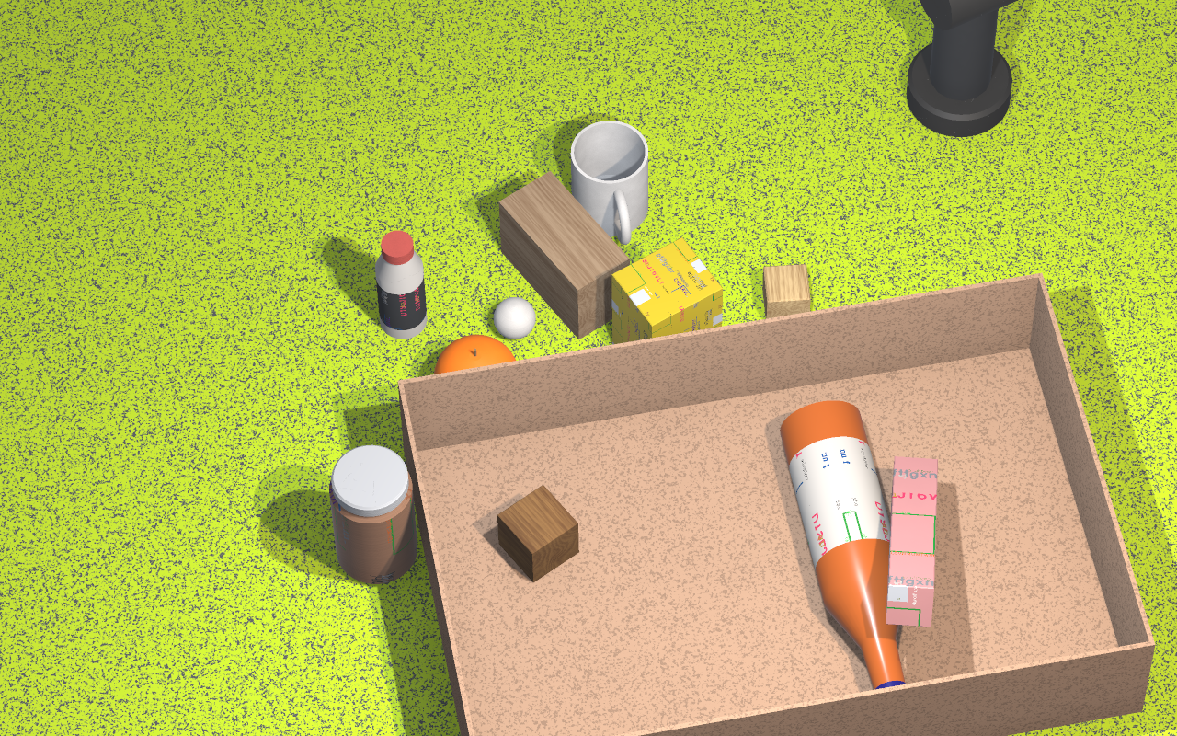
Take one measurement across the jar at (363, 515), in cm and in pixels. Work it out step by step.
Real size ≈ 7.3 cm
Opposite edges: (332, 518), (414, 511)
Size in the image = √((414 - 332)² + (518 - 511)²) = 82 px
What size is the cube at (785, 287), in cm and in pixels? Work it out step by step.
Real size ≈ 4.7 cm
Opposite edges: (783, 265), (788, 314)
Size in the image = √((788 - 783)² + (314 - 265)²) = 49 px
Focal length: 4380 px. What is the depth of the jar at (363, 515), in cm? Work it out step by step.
Depth = focal length × real size / size in the image = 4380 × 7.3 / 82 = 389.9 cm
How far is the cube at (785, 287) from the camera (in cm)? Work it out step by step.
Depth = focal length × real size / size in the image = 4380 × 4.7 / 49 = 420.1 cm
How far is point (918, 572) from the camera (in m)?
3.816
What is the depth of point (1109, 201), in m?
4.207
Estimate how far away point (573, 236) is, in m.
4.090
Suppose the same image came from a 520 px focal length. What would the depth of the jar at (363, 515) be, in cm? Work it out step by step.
Depth = focal length × real size / size in the image = 520 × 7.3 / 82 = 46.3 cm
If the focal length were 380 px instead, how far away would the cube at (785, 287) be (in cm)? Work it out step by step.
Depth = focal length × real size / size in the image = 380 × 4.7 / 49 = 36.4 cm
